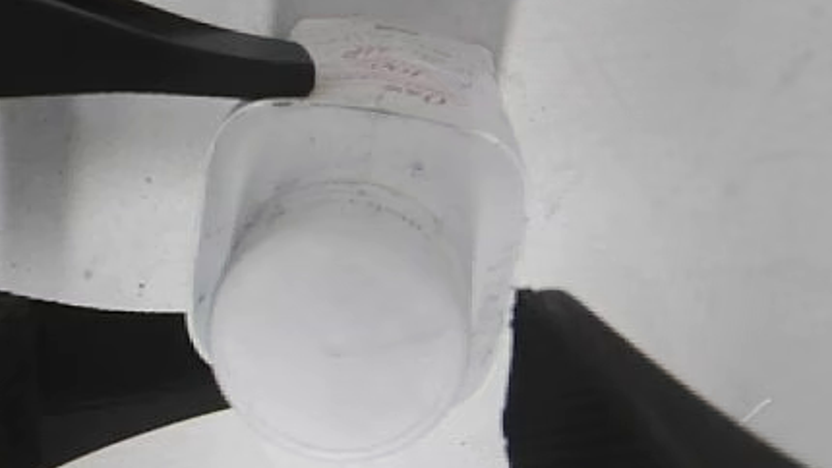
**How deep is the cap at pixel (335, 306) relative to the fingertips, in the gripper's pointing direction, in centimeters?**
approx. 1.3 cm

